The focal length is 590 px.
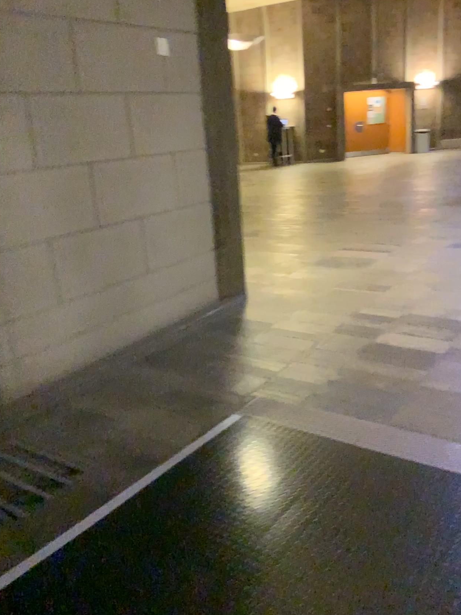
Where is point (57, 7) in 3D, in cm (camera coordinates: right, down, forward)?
(-97, -168, 324)

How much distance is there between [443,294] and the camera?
4.57 m

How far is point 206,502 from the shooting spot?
2266mm

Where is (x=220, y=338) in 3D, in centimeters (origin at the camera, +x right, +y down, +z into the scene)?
(-7, 22, 408)

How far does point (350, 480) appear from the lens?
2.36 meters

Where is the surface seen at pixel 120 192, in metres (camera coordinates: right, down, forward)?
(-0.72, -0.76, 3.84)

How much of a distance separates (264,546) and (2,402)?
1.82m

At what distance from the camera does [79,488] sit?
2.51 metres

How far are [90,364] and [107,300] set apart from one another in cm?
44

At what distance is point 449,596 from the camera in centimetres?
173

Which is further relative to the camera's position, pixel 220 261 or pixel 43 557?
pixel 220 261

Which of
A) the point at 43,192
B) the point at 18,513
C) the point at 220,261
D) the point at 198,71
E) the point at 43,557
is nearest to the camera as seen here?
the point at 43,557

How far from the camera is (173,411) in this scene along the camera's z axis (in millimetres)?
3123

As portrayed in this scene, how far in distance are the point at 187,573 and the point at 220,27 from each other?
3851 mm

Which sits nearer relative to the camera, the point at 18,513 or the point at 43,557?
the point at 43,557

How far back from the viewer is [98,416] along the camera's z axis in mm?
3107

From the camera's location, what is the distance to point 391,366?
3440 millimetres

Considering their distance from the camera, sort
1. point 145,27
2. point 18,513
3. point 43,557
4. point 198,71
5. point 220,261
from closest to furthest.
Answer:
point 43,557
point 18,513
point 145,27
point 198,71
point 220,261

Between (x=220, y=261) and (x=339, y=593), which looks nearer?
(x=339, y=593)

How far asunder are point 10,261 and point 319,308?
234 centimetres

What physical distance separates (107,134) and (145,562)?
264 centimetres

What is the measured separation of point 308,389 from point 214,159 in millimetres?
2144

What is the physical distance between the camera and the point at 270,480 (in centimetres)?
239
